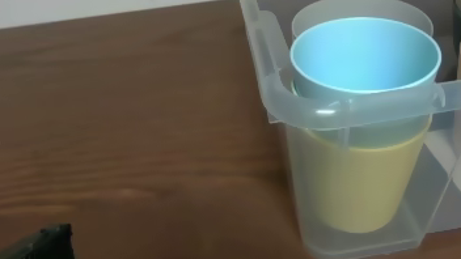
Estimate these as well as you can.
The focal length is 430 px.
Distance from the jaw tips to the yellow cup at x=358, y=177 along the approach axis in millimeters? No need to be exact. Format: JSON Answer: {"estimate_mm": 106}
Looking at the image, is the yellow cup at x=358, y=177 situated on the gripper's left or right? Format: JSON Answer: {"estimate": "right"}
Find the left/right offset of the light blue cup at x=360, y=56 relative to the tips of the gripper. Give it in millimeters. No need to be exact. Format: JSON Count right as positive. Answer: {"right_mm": 56}
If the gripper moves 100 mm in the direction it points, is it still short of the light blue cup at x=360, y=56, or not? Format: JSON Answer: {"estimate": true}
